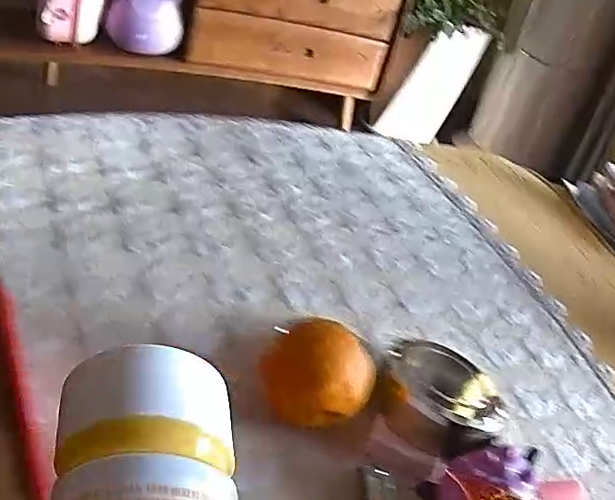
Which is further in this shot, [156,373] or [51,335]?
[51,335]

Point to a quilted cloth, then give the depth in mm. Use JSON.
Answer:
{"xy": [152, 226], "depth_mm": 461}

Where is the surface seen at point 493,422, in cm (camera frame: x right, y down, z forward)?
(10.5, 8.9, 36.3)

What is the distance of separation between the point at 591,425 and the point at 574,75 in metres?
1.654

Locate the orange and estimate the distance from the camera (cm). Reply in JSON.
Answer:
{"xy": [318, 374], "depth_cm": 32.5}

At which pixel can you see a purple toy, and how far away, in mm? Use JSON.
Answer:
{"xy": [493, 475], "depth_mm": 304}

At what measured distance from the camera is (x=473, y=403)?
367 mm

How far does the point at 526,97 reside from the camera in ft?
6.392

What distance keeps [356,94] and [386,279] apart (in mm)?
1431

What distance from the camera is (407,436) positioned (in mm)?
352

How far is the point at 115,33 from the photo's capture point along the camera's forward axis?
1604mm

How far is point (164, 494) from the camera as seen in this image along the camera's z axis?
0.121 metres

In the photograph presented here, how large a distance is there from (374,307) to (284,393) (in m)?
0.147

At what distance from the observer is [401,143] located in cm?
71.1

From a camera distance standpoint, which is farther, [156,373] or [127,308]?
[127,308]

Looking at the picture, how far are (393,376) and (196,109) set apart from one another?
5.095 feet

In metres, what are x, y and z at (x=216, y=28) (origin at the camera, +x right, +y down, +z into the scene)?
(-0.197, -0.550, 1.633)

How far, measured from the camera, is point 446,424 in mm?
346

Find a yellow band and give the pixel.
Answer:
(144,444)

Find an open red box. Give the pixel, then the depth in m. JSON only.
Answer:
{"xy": [14, 374], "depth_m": 0.251}

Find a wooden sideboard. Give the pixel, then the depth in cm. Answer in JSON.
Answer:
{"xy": [290, 15], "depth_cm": 166.5}

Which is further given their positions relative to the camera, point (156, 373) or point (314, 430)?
point (314, 430)

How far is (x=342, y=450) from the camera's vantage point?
34.8cm
